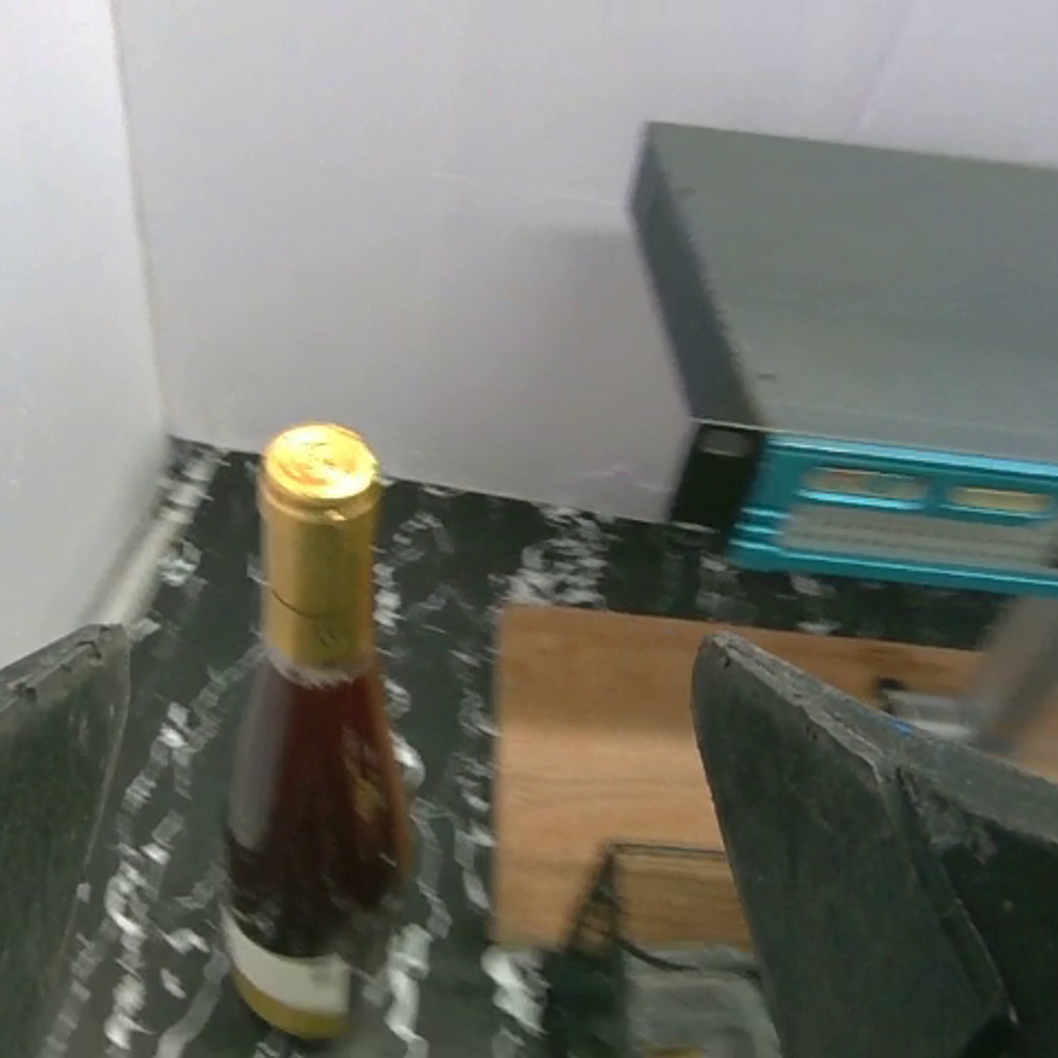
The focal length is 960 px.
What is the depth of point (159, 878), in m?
0.484
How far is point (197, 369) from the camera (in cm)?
68.9
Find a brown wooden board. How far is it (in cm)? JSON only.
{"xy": [598, 754], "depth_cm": 54.8}
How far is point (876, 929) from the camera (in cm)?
9.1
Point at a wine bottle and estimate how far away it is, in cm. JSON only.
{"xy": [318, 794], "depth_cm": 30.9}
